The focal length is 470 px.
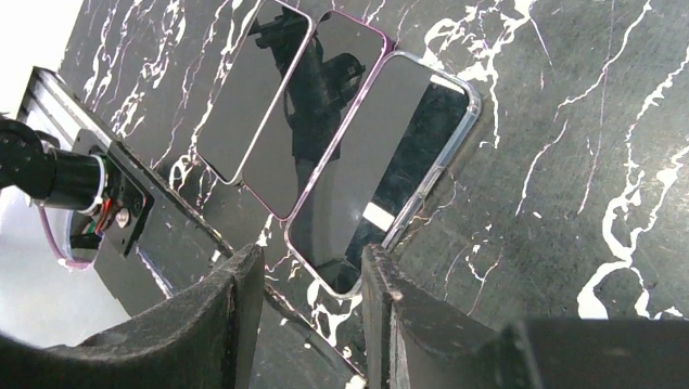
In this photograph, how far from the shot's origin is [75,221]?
0.55 meters

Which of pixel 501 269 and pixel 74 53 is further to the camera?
pixel 74 53

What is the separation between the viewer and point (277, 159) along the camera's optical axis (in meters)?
0.35

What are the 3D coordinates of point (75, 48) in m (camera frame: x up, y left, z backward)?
(0.201, 0.370, -0.635)

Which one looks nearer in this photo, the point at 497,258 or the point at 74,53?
the point at 497,258

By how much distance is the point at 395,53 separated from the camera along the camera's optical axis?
0.30 meters

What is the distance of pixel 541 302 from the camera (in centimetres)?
23.2

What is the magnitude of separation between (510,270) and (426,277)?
4.8 cm

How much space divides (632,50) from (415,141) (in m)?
0.12

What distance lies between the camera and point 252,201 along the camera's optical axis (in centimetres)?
36.9

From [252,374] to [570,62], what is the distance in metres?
0.29

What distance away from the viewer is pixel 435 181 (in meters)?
0.28

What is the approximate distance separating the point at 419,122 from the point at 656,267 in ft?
0.46

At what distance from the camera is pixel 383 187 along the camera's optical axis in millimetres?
288

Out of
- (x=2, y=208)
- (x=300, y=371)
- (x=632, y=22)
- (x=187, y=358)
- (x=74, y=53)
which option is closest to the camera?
(x=187, y=358)

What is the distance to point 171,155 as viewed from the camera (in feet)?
1.47

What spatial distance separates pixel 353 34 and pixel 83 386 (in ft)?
1.00

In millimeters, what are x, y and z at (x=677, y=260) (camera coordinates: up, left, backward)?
(-28, -143, -203)

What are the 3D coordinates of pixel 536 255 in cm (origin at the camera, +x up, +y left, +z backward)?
(-3.1, -9.6, -23.8)

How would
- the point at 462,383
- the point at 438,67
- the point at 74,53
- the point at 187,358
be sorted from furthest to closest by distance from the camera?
the point at 74,53
the point at 438,67
the point at 187,358
the point at 462,383

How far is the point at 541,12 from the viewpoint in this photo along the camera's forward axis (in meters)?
0.26

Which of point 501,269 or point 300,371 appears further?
point 300,371

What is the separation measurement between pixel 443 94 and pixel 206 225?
0.23 m
